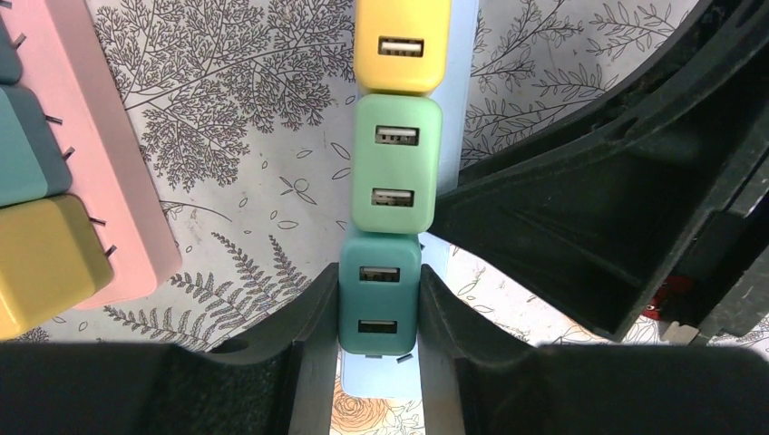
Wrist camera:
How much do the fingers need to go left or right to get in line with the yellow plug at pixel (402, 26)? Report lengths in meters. 0.006 to the right
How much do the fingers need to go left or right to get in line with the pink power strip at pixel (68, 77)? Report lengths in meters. 0.119 to the left
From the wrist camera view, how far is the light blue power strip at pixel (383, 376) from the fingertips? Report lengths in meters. 0.063
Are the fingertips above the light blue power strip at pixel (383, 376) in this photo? yes
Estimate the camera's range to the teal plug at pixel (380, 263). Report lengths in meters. 0.119
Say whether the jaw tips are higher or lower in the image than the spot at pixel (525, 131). lower
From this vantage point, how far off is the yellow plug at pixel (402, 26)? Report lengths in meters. 0.104
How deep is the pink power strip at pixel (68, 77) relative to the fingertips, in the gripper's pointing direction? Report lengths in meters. 0.055
